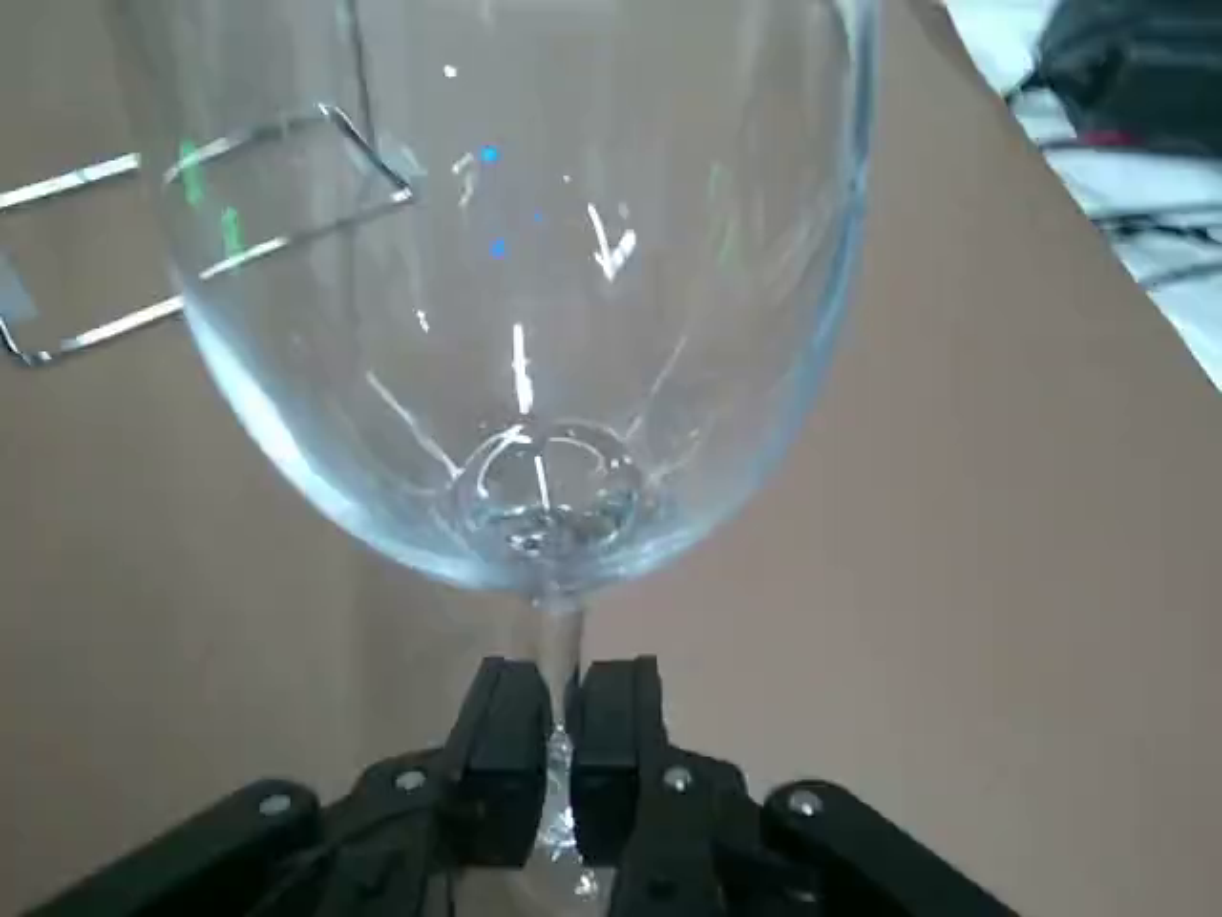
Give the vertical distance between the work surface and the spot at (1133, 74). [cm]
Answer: 3.7
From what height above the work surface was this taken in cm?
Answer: 26.7
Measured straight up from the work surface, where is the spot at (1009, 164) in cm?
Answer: 0.0
